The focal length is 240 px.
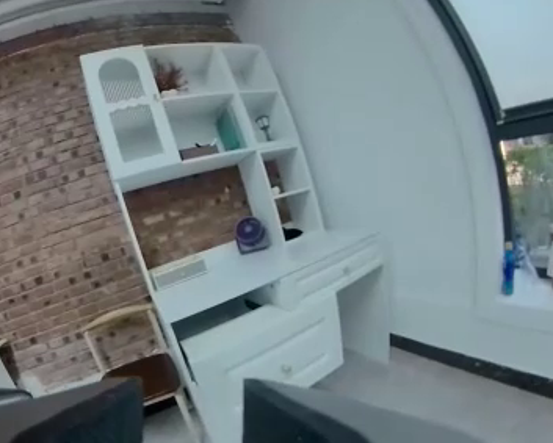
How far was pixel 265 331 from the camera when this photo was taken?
0.53 meters

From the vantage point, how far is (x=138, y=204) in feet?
2.84

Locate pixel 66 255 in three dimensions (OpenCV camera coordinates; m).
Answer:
(-0.825, 0.117, 0.688)

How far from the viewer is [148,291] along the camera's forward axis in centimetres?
86.9

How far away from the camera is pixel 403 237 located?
94.7 cm

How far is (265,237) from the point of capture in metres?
1.03

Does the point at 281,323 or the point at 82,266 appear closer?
the point at 281,323

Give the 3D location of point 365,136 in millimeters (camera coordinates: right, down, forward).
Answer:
(359, -331, 958)

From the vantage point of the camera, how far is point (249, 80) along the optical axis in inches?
41.92

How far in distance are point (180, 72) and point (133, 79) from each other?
22.7 cm

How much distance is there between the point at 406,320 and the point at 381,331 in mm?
139

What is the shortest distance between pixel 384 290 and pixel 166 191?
0.96 metres

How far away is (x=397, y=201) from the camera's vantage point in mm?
937

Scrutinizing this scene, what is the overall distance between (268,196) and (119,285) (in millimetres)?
736

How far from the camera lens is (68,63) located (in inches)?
28.13

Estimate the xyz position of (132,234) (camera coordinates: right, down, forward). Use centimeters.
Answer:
(-45.3, 3.0, 65.7)

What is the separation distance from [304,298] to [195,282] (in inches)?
14.30

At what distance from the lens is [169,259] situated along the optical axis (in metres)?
0.93

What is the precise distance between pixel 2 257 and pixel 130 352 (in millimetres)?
716

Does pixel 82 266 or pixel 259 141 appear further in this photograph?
pixel 259 141
